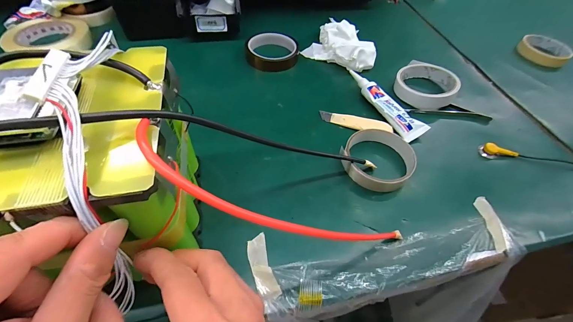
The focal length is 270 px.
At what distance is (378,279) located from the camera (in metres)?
0.249

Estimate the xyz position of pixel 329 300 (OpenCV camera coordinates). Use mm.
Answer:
(38, 125, 241)

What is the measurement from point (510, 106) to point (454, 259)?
279mm

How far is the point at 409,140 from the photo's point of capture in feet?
1.172

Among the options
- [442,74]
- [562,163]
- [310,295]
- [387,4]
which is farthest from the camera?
[387,4]

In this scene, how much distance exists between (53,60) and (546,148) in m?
0.518

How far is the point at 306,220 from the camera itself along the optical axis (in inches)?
11.29

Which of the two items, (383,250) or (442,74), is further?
(442,74)

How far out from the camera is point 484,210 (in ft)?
0.975

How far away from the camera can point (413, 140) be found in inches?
14.09

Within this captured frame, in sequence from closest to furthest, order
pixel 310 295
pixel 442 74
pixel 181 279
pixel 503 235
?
pixel 181 279 → pixel 310 295 → pixel 503 235 → pixel 442 74

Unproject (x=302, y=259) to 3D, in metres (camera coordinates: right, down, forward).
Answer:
(0.015, 0.094, 0.258)

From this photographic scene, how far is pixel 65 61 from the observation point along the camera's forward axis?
0.515ft

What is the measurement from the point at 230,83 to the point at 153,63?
0.225m

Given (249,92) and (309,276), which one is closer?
(309,276)

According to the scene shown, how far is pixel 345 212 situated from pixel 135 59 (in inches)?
9.53

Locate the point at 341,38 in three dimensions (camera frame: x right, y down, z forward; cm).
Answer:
(9.3, -20.5, 45.2)

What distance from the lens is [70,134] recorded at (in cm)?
13.8

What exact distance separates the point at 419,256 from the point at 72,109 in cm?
28.8

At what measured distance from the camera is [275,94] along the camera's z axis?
41.7 cm

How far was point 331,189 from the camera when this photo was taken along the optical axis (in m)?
0.315

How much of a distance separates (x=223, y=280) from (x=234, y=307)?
0.70 inches

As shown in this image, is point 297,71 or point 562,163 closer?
point 562,163
